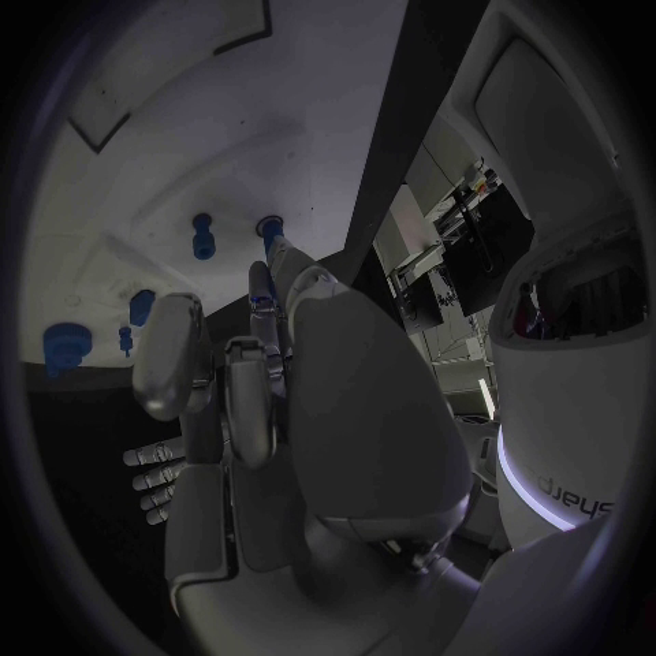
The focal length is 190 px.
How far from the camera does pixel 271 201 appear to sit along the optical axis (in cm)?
11.1

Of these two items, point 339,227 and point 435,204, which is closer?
point 339,227

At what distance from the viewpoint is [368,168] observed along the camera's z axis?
0.129 metres

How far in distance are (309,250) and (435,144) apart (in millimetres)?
893

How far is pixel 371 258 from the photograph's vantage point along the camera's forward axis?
55.06 inches

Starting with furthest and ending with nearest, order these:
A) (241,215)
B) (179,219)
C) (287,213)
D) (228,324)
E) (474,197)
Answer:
(474,197)
(228,324)
(287,213)
(241,215)
(179,219)

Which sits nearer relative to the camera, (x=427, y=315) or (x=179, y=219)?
(x=179, y=219)

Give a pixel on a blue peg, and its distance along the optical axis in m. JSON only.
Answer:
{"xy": [267, 226], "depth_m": 0.123}

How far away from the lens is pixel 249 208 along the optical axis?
0.348ft

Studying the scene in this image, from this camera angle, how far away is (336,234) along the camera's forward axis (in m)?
0.203

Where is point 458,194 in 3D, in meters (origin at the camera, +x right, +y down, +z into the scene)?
(0.656, -0.515, 0.661)

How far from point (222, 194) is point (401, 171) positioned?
0.161 meters

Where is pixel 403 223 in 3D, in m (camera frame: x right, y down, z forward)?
(0.610, -0.628, 1.232)

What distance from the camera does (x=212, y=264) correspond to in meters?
0.136

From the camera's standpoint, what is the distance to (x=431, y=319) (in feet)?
4.363

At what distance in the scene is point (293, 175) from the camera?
10.0 cm

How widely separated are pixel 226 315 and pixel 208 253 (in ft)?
0.578

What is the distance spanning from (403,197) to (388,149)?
1457 mm
